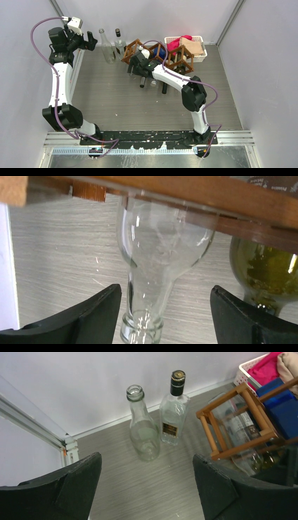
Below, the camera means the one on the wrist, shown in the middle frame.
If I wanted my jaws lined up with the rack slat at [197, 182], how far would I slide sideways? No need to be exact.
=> right: 1 centimeter
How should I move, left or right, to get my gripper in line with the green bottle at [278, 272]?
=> right
